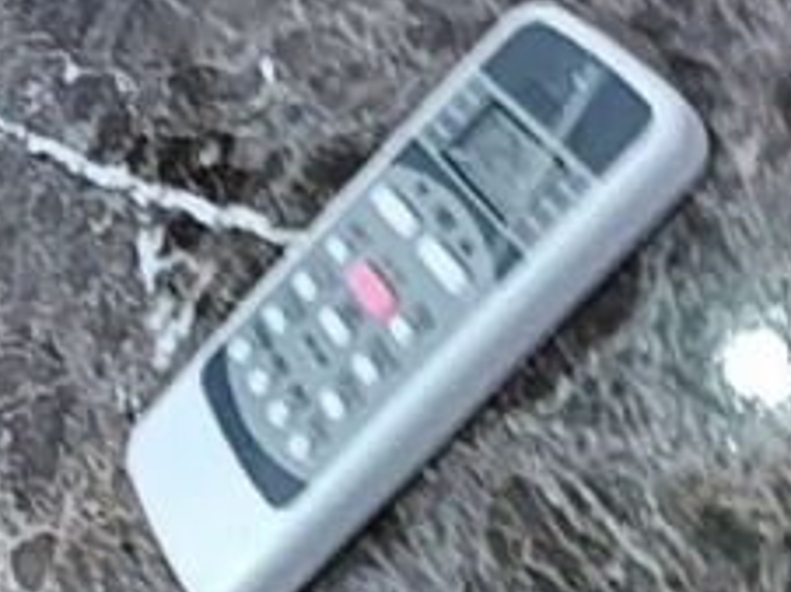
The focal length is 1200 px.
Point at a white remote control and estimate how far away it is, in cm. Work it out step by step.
Location: (544, 155)
Edges: (166, 555), (636, 60)
Apparent span = √((636 − 166)² + (555 − 60)²) = 683 px
Real span ≈ 13.2 cm
Depth = focal length × real span ÷ apparent span = 1200 × 13.2 ÷ 683 = 23.2 cm
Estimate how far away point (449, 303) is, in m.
0.215
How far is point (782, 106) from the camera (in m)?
0.212
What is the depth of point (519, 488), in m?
0.213
